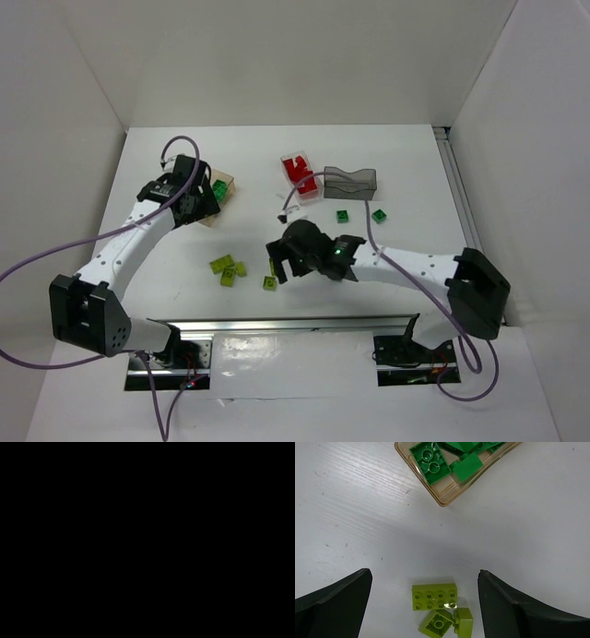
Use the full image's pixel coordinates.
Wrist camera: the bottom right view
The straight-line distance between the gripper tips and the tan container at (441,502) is 0.099 m.
